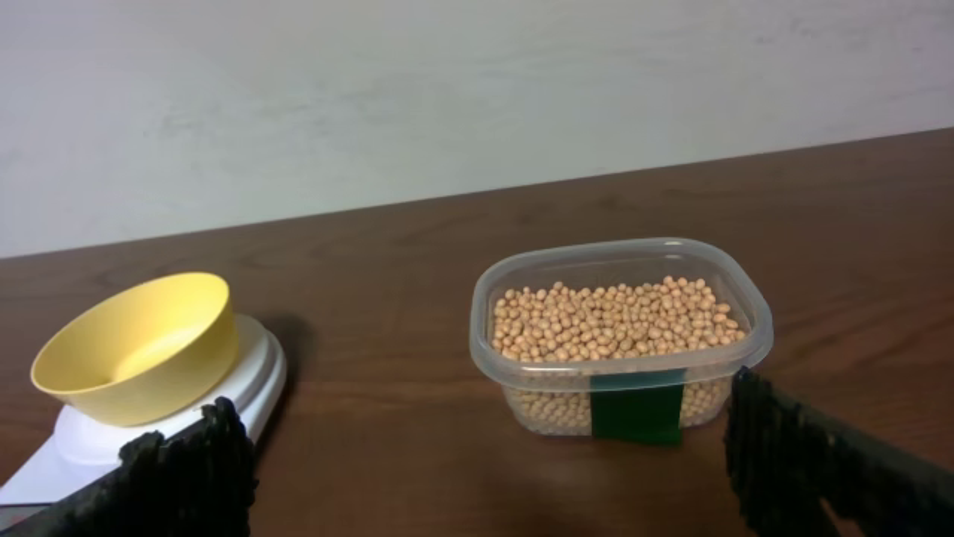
Query: If a hook dragged the green label near (634, 415) horizontally until it reached the nearer side edge of the picture, would it move left or right?
Result: right
Query: Suppose the image is mirrored across its horizontal midline. Is the bowl near (117, 387) then right or left of centre?
Result: left
Query: Would it be wrong to say the bowl near (117, 387) is in the right half of the picture?
Result: yes
Query: Which word, left or right, makes 'the green label near (634, 415) is not to the ___ of the gripper' true from the camera's view?
Result: left
